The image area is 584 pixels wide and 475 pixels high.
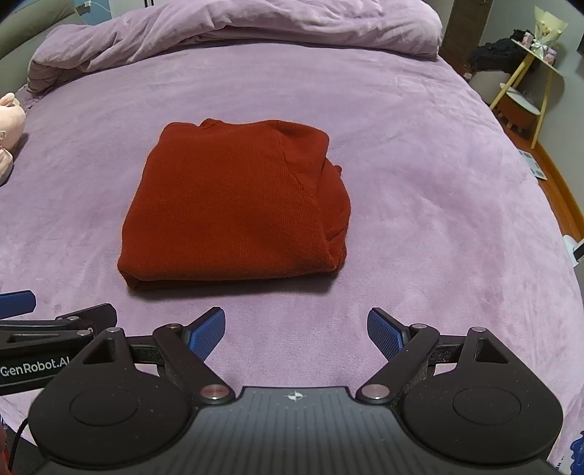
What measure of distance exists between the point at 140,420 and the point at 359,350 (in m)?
0.212

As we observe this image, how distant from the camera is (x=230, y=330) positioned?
231mm

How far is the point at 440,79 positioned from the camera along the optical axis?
57.1 cm

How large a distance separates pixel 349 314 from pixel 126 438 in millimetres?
227

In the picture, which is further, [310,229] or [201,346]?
[310,229]

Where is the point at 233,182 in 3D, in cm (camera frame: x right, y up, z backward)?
(-6.2, 6.5, -26.4)

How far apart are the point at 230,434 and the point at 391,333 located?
81mm

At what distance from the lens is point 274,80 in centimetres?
49.8

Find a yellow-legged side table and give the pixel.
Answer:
(545, 100)

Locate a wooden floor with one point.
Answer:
[558, 186]

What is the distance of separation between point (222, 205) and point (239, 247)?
45mm

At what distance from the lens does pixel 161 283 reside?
252mm

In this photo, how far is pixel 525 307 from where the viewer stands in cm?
23.7

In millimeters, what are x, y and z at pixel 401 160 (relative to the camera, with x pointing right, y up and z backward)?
(158, 128, -370)

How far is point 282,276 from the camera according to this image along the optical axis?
0.242 meters

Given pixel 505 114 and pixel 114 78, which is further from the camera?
pixel 505 114

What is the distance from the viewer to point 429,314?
0.244 m

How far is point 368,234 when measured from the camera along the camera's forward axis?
0.296m
